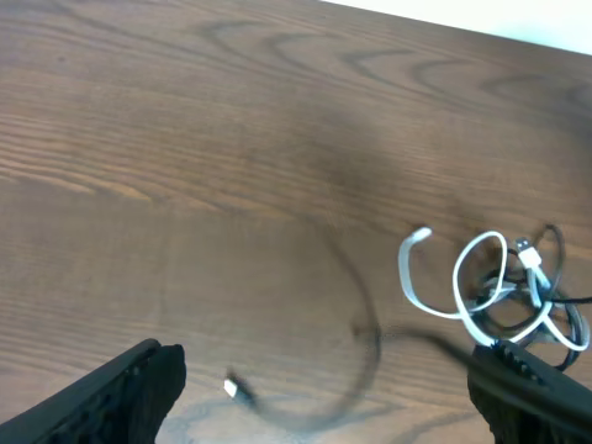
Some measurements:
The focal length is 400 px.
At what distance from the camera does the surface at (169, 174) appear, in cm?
46 centimetres

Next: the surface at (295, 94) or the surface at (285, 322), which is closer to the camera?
The surface at (285, 322)

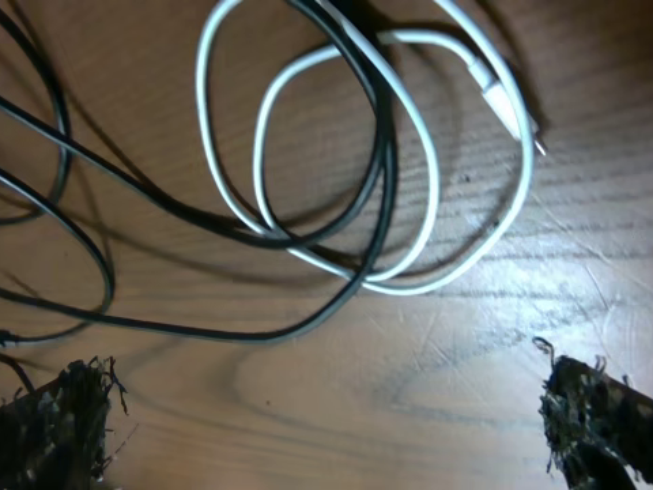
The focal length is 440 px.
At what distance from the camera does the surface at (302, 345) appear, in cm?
21 centimetres

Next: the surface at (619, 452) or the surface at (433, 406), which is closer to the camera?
The surface at (619, 452)

